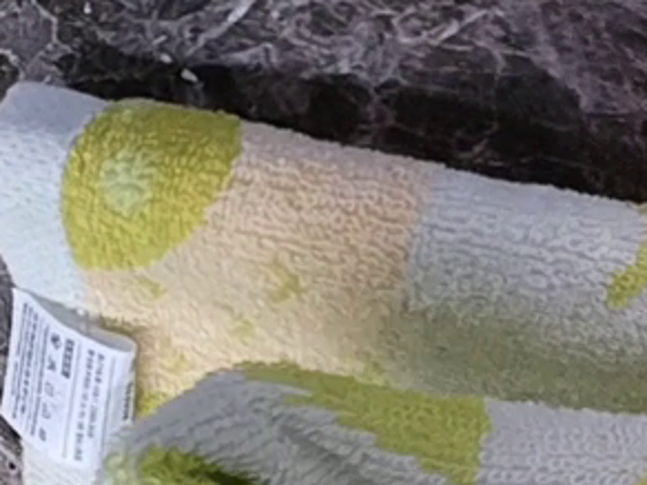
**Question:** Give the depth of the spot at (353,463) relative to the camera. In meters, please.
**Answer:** 0.079 m

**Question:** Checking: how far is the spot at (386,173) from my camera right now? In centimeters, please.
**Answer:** 10.9 cm

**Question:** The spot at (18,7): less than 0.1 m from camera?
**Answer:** No

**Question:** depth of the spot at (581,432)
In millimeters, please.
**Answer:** 79 mm

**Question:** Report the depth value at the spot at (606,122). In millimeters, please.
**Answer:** 110 mm

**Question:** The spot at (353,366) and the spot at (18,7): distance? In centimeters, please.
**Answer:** 9.5 cm

